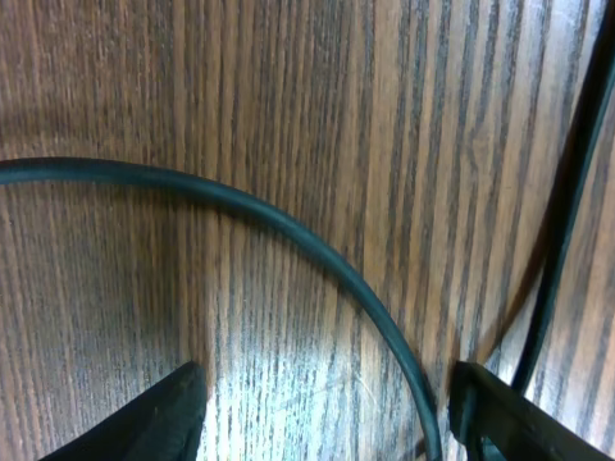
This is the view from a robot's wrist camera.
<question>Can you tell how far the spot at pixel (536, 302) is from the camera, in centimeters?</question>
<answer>I'd say 9.1 cm.</answer>
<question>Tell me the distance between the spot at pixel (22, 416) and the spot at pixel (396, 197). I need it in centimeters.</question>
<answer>It's about 10.1 cm.</answer>
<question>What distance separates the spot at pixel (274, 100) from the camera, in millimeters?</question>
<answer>Estimated at 81 mm.</answer>
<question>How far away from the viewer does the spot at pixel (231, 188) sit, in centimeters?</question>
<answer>Roughly 8.5 cm.</answer>
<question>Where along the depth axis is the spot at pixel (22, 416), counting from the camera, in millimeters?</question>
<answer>Depth: 101 mm.</answer>
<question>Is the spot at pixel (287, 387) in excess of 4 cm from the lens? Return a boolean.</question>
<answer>True</answer>
